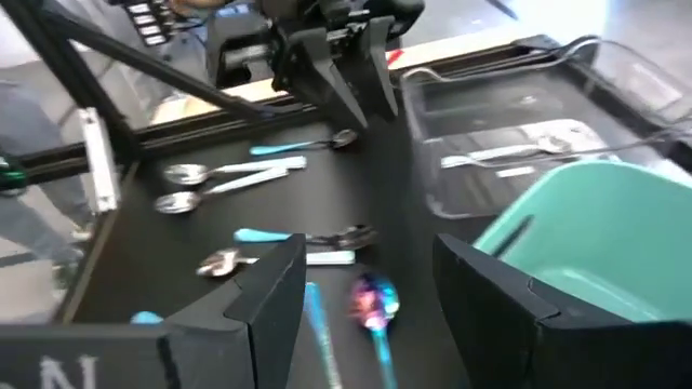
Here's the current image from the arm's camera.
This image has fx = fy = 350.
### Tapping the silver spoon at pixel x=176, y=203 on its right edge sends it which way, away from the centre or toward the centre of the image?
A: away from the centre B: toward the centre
A

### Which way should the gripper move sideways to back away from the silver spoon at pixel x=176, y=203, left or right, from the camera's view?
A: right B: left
A

